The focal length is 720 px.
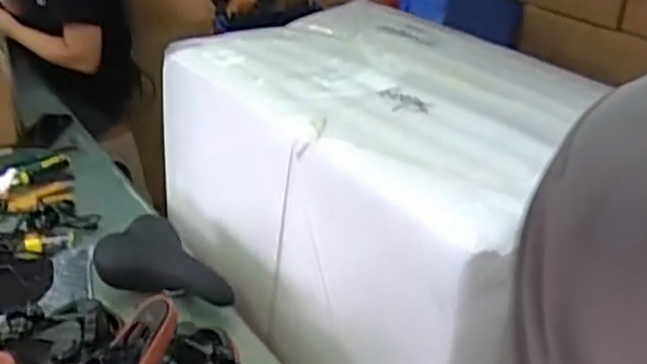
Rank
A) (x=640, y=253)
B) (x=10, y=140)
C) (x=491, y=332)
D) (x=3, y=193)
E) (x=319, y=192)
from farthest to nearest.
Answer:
(x=10, y=140) > (x=3, y=193) > (x=319, y=192) > (x=491, y=332) > (x=640, y=253)

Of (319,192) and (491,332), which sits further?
(319,192)

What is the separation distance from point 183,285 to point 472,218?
1.639 ft

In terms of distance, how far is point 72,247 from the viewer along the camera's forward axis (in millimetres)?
1374

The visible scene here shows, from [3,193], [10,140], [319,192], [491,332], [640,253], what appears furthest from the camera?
[10,140]

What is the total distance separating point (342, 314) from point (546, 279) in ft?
2.85

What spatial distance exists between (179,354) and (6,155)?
97.9 cm

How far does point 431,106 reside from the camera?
111.5 centimetres

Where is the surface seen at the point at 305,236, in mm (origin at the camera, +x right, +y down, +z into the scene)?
(-28, 85, 1135)

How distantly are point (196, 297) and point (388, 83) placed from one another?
1.547ft

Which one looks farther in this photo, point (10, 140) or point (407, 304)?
point (10, 140)

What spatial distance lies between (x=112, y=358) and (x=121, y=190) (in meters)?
0.79

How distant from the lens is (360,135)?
3.622 ft

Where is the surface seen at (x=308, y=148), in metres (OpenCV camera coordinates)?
(-0.023, -0.051, 1.097)

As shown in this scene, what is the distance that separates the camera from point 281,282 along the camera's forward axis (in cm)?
114.9

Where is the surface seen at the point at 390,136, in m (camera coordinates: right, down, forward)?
(0.104, -0.070, 1.116)

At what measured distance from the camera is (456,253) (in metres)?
1.17

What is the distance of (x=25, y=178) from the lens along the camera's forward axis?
1577 mm

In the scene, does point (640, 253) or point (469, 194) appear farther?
point (469, 194)

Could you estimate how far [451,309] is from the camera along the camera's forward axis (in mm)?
1197

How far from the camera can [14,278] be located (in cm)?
128.5

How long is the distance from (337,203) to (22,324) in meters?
0.50

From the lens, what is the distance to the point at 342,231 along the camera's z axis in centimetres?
114.0
